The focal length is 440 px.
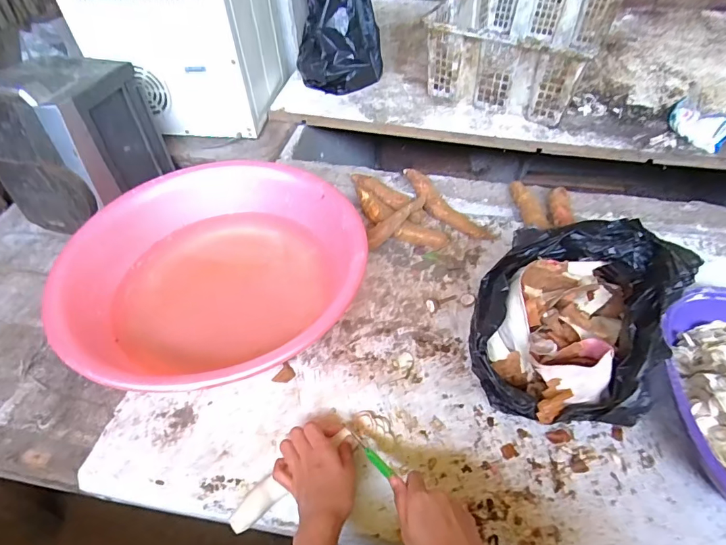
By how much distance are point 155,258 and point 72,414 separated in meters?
0.253

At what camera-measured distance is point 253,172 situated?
2.410 feet

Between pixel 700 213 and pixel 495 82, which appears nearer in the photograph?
pixel 700 213

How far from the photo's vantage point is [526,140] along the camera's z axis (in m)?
0.898

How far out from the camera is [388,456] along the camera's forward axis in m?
0.522

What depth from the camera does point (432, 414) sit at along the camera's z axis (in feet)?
1.822

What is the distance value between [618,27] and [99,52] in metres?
1.312

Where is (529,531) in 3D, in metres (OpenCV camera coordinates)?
(0.178, 0.276, 0.469)

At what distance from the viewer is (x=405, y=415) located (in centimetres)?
55.6

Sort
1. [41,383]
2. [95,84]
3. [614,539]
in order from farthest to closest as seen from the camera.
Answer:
[95,84], [41,383], [614,539]

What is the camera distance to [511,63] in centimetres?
86.9

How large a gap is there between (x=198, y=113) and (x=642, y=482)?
3.137ft

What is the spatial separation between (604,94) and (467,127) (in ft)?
1.203

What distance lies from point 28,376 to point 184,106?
570mm

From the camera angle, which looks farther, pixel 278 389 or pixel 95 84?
pixel 95 84

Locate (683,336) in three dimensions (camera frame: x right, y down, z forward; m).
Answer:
(0.422, 0.084, 0.581)

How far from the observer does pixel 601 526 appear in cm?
46.8

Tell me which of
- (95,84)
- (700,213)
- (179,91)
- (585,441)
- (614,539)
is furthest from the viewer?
(179,91)

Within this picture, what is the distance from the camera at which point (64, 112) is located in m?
0.646

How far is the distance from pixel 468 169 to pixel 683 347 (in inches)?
47.17

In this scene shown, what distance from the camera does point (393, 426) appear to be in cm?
54.7

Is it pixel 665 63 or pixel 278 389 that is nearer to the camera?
pixel 278 389

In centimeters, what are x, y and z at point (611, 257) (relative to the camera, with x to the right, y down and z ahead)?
(32.4, -1.9, 57.4)
